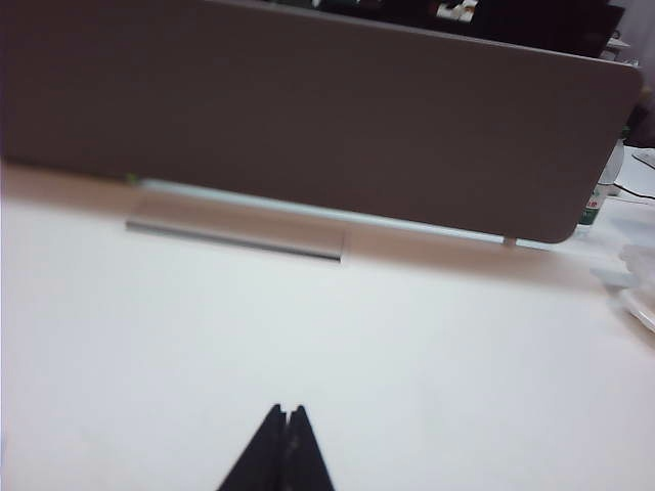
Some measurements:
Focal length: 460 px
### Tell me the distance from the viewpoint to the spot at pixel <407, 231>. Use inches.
36.4 in.

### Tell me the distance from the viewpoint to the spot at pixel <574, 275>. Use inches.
34.8 in.

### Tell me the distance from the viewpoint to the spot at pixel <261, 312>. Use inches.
26.6 in.

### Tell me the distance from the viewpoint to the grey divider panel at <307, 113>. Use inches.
30.9 in.

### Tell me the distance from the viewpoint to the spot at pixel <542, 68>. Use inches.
28.4 in.

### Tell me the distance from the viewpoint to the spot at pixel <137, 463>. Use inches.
18.6 in.

